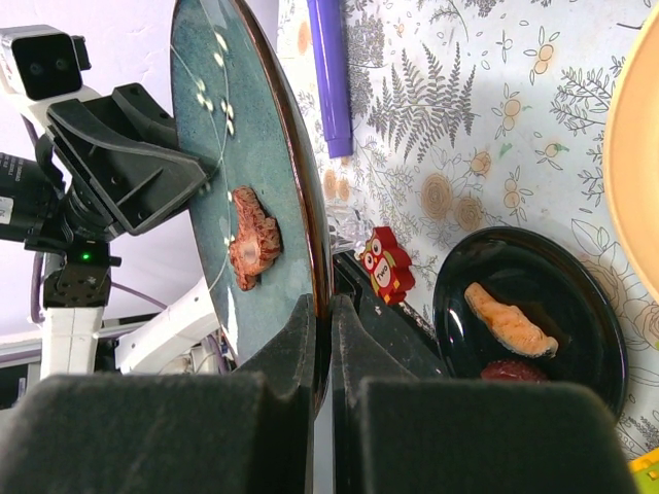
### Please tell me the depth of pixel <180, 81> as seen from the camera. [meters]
Estimated at 0.235m.

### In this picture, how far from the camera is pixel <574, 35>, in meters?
The depth is 0.224m.

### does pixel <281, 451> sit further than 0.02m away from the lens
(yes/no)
yes

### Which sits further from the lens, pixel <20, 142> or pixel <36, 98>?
Pixel <20, 142>, by depth.

